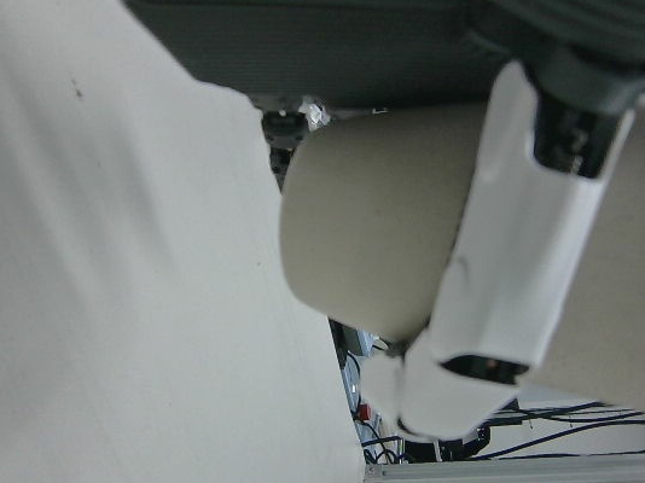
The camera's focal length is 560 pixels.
The surface at column 470, row 87 closer than the surface at column 27, row 175? Answer: Yes
The surface at column 449, row 227 closer than the surface at column 168, row 232? Answer: Yes
Looking at this photo, what's the depth of the surface at column 366, row 5? Answer: About 7.1 centimeters
If you stretched a string from the surface at column 168, row 232 straight to the surface at column 27, row 175, how long would it be? Answer: About 10.9 centimeters
Depth of the surface at column 631, row 354 from the viewer? Answer: About 9.0 centimeters
